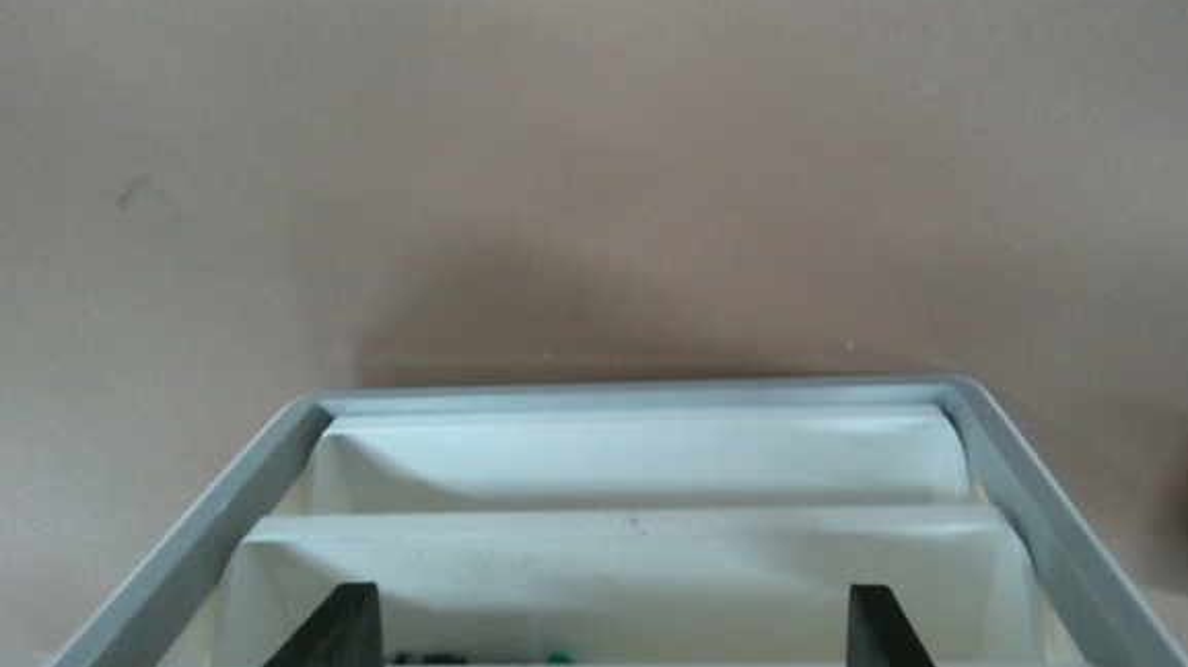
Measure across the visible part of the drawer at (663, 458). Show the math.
Real size ≈ 25.3 cm
Endpoints: (309, 466), (964, 452)
Apparent size = √((964 − 309)² + (466 − 452)²) = 655 px
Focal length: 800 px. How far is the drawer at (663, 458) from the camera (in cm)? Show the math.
Distance from the camera = focal length × real size ÷ apparent size = 800 × 25.3 ÷ 655 = 30.9 cm
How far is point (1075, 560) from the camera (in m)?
0.226
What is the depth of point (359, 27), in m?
0.289
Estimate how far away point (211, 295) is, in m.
0.336
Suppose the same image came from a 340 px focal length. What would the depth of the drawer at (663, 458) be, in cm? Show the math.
Distance from the camera = focal length × real size ÷ apparent size = 340 × 25.3 ÷ 655 = 13.1 cm
